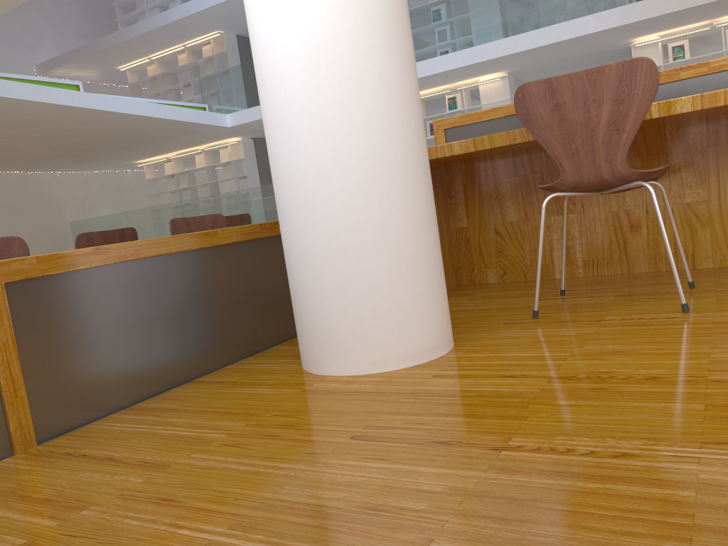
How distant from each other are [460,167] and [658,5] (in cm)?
610

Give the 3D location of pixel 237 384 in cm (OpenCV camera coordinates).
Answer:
(-33, 29, 166)

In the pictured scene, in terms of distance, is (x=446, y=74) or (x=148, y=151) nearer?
(x=446, y=74)

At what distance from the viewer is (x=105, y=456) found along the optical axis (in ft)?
4.05

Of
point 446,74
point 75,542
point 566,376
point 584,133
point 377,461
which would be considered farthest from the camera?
point 446,74

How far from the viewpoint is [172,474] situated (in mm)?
1091

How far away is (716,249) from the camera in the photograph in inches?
92.3

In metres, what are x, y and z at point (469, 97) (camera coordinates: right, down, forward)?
(1.70, -2.83, 10.15)

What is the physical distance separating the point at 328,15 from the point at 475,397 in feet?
3.05

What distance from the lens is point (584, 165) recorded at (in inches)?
71.1

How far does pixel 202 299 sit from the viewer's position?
1845 millimetres

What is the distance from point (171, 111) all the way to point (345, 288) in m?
9.19

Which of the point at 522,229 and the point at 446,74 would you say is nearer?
the point at 522,229

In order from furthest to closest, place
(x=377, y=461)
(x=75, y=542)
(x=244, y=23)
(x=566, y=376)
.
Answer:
1. (x=244, y=23)
2. (x=566, y=376)
3. (x=377, y=461)
4. (x=75, y=542)

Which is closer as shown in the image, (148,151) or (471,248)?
(471,248)

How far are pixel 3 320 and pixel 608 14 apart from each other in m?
8.00

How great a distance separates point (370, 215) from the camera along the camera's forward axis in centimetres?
152

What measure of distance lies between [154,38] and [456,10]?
6.12 metres

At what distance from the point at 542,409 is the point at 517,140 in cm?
129

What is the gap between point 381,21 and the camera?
1.52 metres

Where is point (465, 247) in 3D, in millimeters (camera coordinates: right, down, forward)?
(455, -117, 2834)

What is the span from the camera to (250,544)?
81cm

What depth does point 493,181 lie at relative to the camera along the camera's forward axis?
2.72 m
